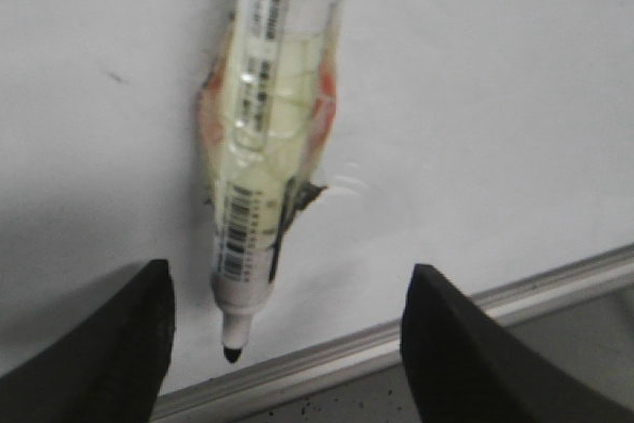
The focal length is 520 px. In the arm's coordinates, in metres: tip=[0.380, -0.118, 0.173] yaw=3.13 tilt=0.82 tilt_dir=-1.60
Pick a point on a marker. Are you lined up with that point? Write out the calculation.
Marker: at (262, 128)
Where the gripper would land if lowered straight down: (282, 330)
Offset right in the picture ≈ -0.008 m
Offset up in the picture ≈ 0.023 m
Picture right, in the arm's axes = (cos(yaw), sin(yaw)) = (cos(3.13), sin(3.13)) = (-1.000, 0.012)
Picture up, in the arm's axes = (-sin(yaw), cos(yaw)) = (-0.012, -1.000)
Move = offset right × picture right + offset up × picture up = -0.008 × (-1.000, 0.012) + 0.023 × (-0.012, -1.000) = (0.008, -0.023) m
Goal = tip + move = (0.380, -0.118) + (0.008, -0.023) = (0.388, -0.141) m
Length of the move = √(0.008² + (-0.023)²) = 0.024 m
Lined up (within 0.02 m)? 0.024 ≥ 0.02, so no
